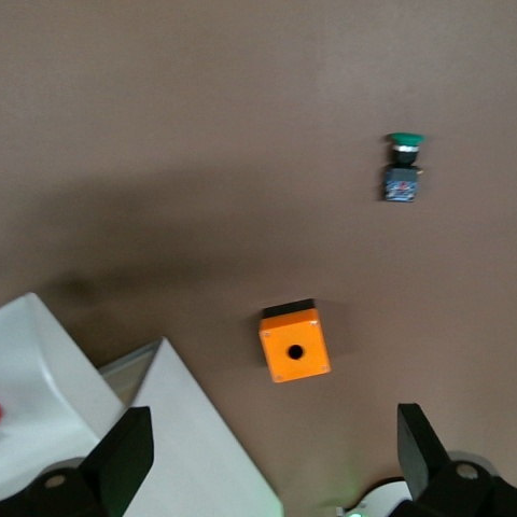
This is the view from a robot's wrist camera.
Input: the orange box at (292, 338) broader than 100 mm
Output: No
